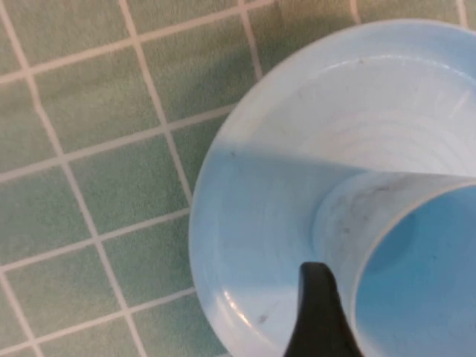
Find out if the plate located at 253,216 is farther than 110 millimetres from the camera Yes
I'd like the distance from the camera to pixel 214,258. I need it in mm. 229 millimetres or so.
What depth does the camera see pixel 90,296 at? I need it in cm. It's roughly 23.8 centimetres from the lens.
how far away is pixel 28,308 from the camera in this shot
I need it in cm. Looks like 23.6 centimetres.
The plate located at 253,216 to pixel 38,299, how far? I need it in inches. Roughly 4.7 inches.
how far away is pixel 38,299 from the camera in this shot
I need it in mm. Pixel 38,299 sits about 236 millimetres away.
